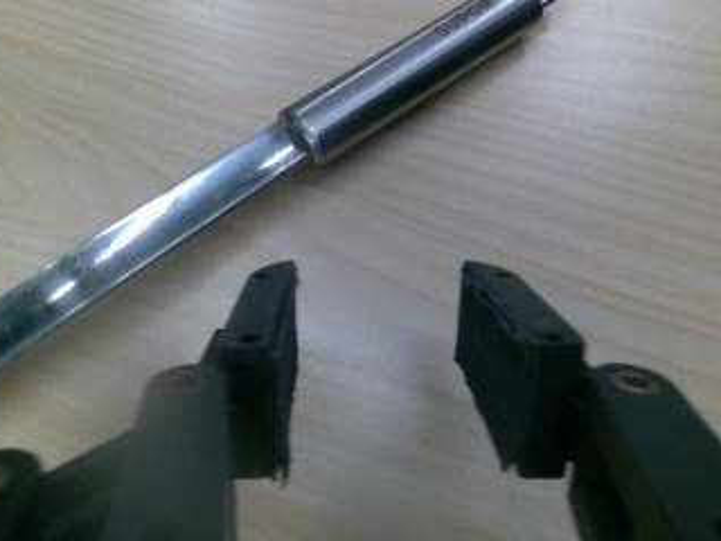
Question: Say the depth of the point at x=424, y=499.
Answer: I'd estimate 0.113 m.

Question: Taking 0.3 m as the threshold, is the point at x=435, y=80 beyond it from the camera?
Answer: no

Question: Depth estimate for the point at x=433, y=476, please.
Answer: Close to 0.115 m.

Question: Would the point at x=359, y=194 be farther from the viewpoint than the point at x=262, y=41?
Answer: no

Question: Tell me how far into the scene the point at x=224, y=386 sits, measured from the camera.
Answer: Around 0.067 m.

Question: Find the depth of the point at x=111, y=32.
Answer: I'd say 0.175 m.

